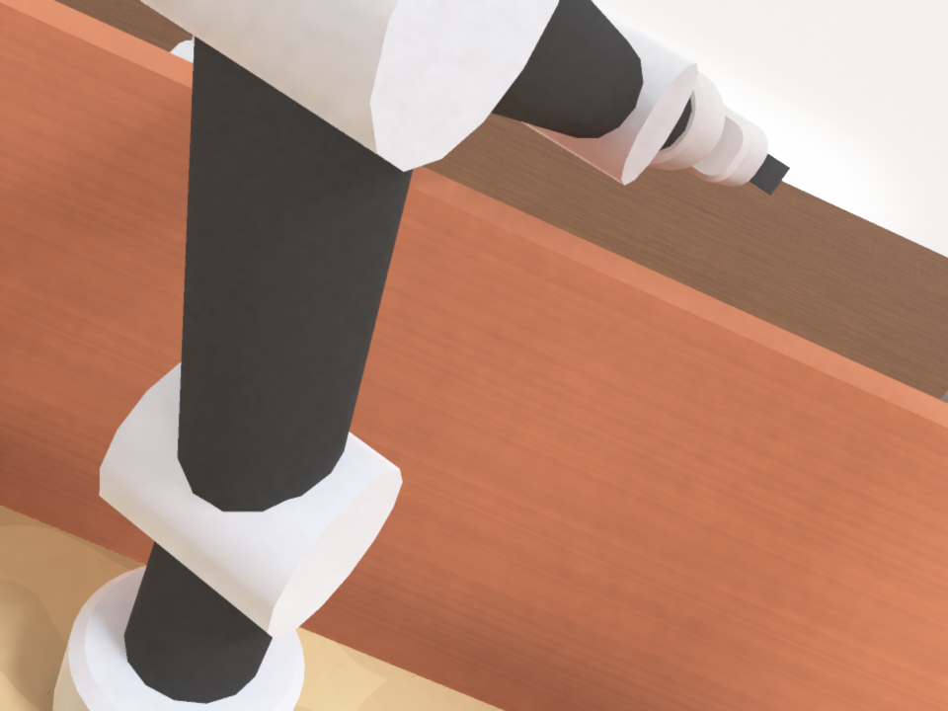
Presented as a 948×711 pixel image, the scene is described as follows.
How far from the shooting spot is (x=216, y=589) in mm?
269

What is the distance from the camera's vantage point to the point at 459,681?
0.447m

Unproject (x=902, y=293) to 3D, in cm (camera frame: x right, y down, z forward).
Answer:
(158.6, -22.9, 377.3)

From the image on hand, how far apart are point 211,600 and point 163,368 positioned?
0.129m

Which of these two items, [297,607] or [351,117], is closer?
[351,117]

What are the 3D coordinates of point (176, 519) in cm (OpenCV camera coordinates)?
(-7.7, 4.3, 26.5)

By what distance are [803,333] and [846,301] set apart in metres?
0.479

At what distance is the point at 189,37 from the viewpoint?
3038mm

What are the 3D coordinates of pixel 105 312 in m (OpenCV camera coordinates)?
(-0.136, -0.016, 0.376)

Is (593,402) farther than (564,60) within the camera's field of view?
Yes

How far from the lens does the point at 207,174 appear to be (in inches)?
7.36

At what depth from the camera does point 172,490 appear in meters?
0.264

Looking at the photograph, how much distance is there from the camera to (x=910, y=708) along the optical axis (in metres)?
0.417

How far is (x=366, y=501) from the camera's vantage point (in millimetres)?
274

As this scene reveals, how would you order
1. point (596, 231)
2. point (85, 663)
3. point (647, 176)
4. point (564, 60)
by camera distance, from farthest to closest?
point (647, 176), point (596, 231), point (85, 663), point (564, 60)

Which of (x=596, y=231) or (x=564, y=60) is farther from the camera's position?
(x=596, y=231)

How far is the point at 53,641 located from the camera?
1.130 feet

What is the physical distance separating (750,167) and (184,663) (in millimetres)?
396

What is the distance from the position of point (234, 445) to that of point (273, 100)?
97mm

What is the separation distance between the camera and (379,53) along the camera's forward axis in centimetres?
14.0

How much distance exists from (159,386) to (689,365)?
0.178 m

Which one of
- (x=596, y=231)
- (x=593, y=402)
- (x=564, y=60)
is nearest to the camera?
(x=564, y=60)

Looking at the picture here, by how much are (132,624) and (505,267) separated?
16.3 centimetres
